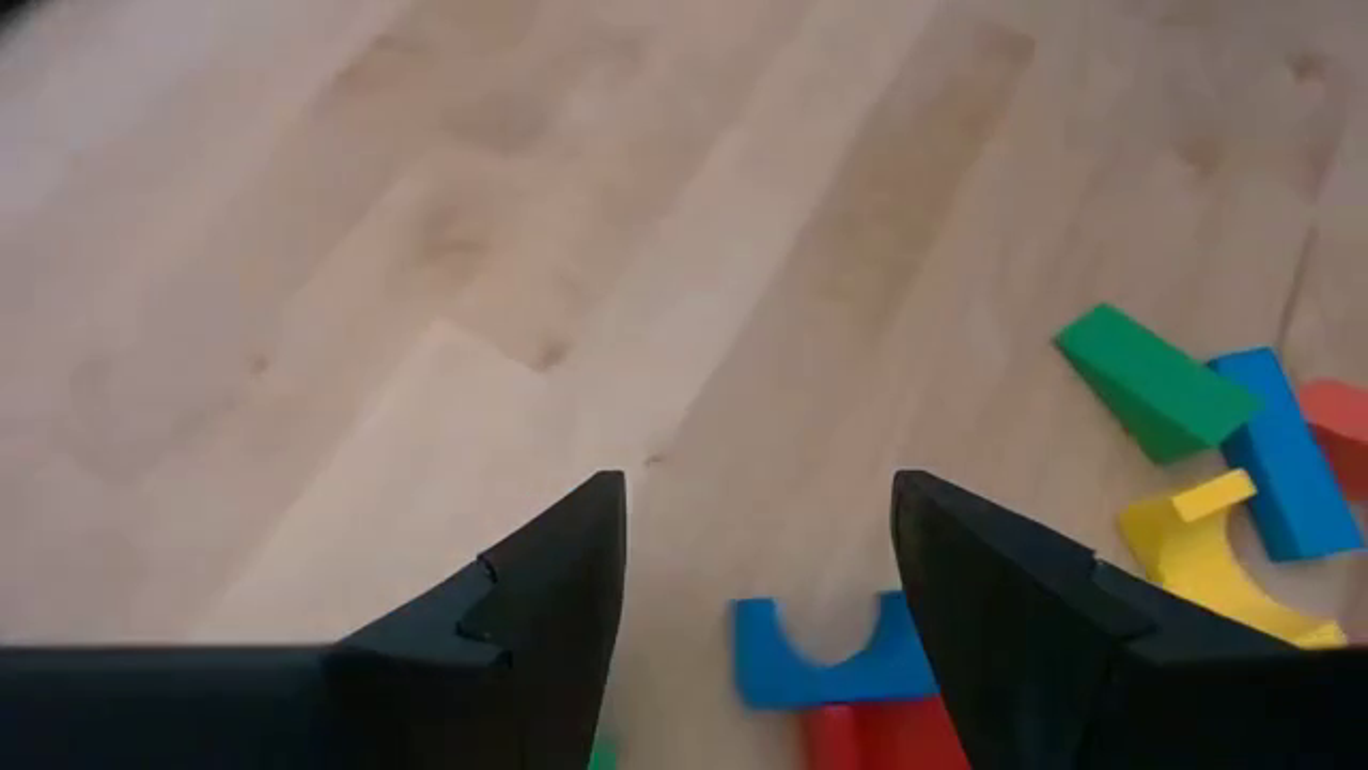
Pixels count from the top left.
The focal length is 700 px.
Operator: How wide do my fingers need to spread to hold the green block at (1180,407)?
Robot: Roughly 34 mm
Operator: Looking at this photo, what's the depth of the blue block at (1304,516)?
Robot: Roughly 239 mm
